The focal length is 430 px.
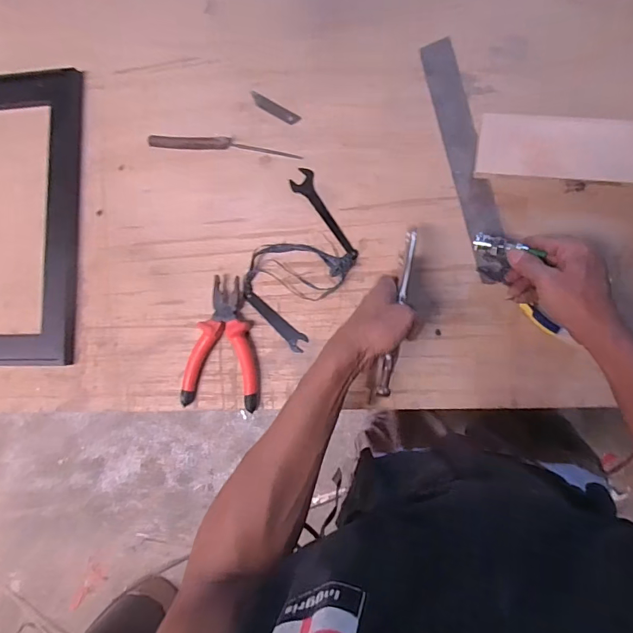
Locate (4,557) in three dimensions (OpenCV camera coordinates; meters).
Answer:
(-1.064, 0.820, 1.480)

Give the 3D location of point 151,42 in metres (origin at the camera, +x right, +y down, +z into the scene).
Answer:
(-0.249, -0.414, 0.658)

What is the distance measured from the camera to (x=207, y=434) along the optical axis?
1.427 meters

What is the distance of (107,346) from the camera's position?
2.108 ft

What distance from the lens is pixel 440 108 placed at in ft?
1.941

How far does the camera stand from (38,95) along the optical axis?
2.165 feet

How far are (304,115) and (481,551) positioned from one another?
57.1cm

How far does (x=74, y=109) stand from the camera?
2.159 feet

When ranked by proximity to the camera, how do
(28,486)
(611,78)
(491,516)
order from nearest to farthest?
1. (491,516)
2. (611,78)
3. (28,486)

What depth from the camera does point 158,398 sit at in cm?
62.0

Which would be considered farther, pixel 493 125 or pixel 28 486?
pixel 28 486

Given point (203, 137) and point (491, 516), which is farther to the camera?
point (203, 137)

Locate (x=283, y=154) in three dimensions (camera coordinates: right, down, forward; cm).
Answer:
(-4.7, -23.3, 62.7)

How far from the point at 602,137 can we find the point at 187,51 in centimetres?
58.7

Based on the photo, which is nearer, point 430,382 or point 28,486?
point 430,382

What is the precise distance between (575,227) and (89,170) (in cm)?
69.4

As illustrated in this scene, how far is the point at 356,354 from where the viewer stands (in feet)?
1.421

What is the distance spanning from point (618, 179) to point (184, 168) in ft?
1.907

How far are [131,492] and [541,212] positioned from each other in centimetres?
146.3

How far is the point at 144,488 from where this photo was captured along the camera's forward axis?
1445 millimetres

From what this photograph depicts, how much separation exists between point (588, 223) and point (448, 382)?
271 millimetres

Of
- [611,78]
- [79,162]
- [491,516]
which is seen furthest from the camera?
[79,162]

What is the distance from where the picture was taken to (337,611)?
0.272 meters
